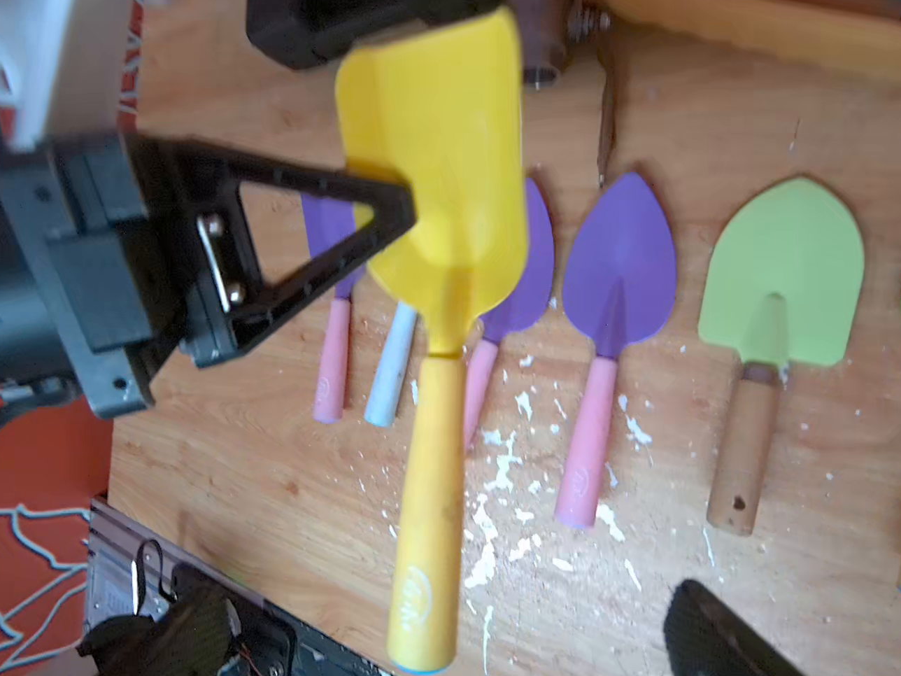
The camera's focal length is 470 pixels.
I need to know which of the yellow shovel at x=427, y=93 and the purple shovel at x=623, y=256 is closer to the gripper fingertips. Answer: Closest is the yellow shovel.
